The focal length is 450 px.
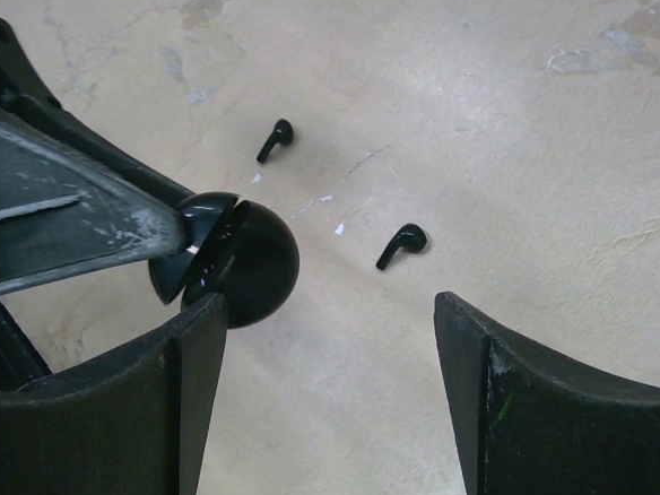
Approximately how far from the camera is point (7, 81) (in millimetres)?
160

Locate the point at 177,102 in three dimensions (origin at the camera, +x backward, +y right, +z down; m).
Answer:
(-0.336, -0.115, -0.109)

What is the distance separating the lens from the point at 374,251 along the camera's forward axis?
0.258 metres

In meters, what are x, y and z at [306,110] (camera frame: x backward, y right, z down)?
(-0.289, -0.015, -0.089)

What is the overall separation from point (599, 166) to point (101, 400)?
233mm

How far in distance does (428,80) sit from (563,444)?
23.1cm

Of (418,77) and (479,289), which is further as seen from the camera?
(418,77)

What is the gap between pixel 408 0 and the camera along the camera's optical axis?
0.883 ft

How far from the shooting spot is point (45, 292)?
0.372 meters

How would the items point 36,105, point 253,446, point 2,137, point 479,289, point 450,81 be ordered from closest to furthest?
point 2,137
point 36,105
point 479,289
point 450,81
point 253,446

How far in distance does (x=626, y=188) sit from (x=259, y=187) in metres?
0.208

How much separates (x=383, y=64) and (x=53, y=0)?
0.348m

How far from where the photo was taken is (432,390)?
235 millimetres

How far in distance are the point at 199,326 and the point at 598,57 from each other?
9.14 inches

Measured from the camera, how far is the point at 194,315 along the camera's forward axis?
0.393 ft

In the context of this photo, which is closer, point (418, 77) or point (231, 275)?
point (231, 275)

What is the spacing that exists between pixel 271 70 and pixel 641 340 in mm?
267

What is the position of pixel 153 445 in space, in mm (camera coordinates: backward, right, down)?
(-88, -36, 40)

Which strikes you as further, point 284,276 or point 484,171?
point 484,171

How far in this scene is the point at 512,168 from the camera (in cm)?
23.3

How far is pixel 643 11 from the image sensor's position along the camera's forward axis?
0.712 feet

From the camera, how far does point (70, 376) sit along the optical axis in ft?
0.263

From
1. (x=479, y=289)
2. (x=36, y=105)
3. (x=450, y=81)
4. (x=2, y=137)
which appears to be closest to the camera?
(x=2, y=137)
